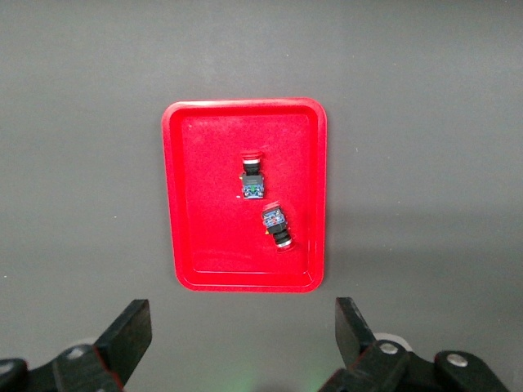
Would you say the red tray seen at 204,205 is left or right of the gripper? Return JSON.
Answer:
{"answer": "left"}
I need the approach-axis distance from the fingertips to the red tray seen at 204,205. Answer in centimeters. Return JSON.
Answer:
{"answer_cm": 40.5}
